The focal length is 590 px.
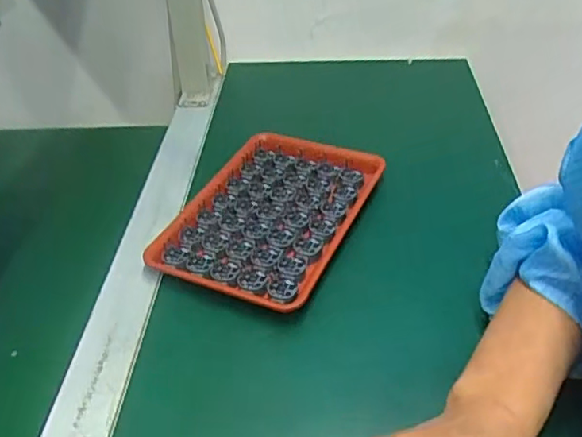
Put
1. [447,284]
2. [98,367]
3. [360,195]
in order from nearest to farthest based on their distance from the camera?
1. [98,367]
2. [447,284]
3. [360,195]

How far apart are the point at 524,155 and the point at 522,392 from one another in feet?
2.237

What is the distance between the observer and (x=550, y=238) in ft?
1.274

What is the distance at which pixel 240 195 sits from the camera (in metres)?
0.601

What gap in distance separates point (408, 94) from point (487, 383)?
0.574 m

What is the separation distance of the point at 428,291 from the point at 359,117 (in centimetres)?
41.1

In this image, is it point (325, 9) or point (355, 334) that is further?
point (325, 9)

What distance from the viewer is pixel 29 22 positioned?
86.3 centimetres

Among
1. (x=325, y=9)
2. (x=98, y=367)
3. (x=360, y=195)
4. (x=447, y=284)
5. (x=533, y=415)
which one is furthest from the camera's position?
(x=325, y=9)

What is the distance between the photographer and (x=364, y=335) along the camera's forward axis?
19.13 inches

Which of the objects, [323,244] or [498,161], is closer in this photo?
[323,244]

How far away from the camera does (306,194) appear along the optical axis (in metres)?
0.603

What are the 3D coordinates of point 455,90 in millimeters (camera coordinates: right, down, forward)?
(236, -183, 857)

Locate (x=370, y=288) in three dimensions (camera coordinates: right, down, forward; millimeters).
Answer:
(67, 59, 504)

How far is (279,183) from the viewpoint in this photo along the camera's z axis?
2.010 feet

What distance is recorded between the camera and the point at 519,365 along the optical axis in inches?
14.38

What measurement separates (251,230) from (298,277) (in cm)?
7.7

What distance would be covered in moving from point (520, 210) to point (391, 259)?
0.385ft

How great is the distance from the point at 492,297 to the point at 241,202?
258mm

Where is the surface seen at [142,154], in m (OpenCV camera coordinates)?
(-0.217, -0.093, 0.853)

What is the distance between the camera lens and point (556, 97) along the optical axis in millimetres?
926

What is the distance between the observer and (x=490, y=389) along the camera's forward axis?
1.184 ft

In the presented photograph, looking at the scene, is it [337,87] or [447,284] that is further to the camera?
[337,87]
